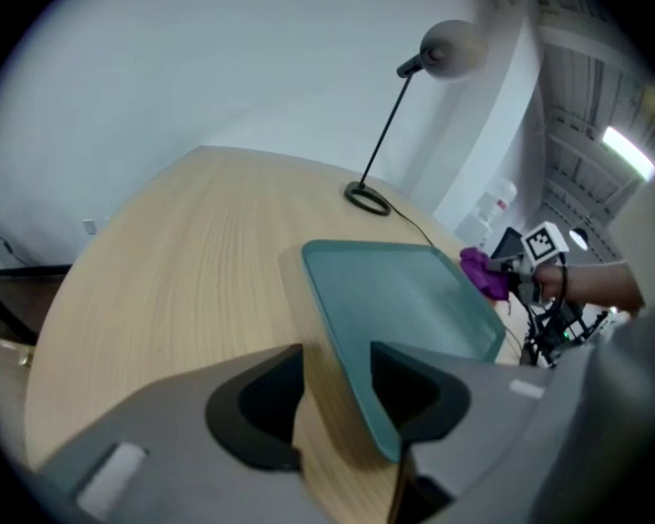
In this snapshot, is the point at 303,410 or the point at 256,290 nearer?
the point at 303,410

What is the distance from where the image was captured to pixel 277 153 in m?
0.615

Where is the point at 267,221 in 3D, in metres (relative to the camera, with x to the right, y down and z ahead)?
(-0.088, -0.061, 0.233)

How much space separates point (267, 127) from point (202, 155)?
0.954 feet

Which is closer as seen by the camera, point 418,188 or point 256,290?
point 256,290

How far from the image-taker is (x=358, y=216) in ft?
1.156

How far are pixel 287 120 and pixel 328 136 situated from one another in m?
0.191

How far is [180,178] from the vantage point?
252 mm

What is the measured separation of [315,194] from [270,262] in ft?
0.824

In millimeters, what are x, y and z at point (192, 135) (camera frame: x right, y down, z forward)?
(-510, -489, 431)

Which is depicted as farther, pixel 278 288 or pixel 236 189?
pixel 236 189

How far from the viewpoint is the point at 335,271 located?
0.199m

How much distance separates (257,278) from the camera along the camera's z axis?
156 millimetres

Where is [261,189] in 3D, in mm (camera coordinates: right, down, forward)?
(-134, -148, 307)

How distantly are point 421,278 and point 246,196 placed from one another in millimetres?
327

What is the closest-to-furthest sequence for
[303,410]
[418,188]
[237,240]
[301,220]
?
[303,410], [237,240], [301,220], [418,188]

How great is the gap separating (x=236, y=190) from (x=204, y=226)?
13.1cm

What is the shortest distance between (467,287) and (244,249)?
40.8 cm

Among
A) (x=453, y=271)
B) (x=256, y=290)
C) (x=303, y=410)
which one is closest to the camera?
(x=303, y=410)

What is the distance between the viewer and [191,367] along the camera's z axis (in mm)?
81

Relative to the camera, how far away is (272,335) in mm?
121

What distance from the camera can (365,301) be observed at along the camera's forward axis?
168mm

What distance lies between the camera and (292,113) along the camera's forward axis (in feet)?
1.721
